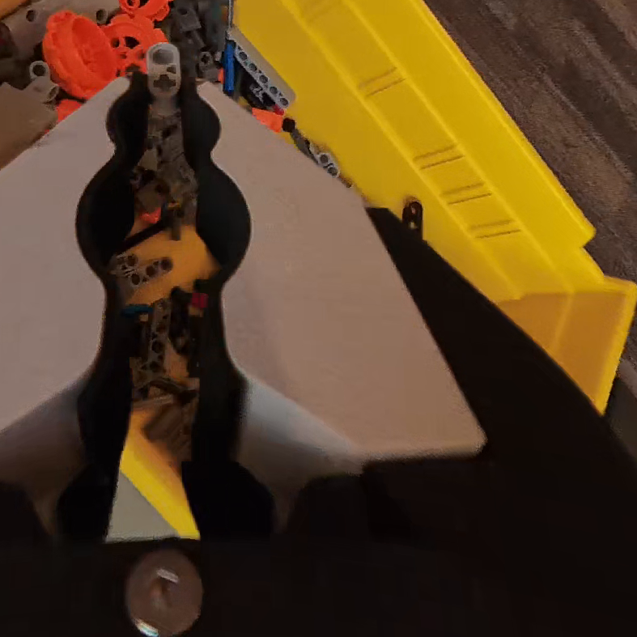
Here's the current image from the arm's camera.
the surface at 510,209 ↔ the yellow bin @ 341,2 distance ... 128 millimetres
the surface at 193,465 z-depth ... 287 millimetres
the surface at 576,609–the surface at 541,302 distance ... 313 millimetres
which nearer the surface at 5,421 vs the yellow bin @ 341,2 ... the surface at 5,421
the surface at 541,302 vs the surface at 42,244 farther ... the surface at 541,302
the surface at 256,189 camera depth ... 98 millimetres
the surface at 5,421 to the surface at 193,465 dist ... 226 millimetres
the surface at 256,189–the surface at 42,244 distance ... 33 millimetres
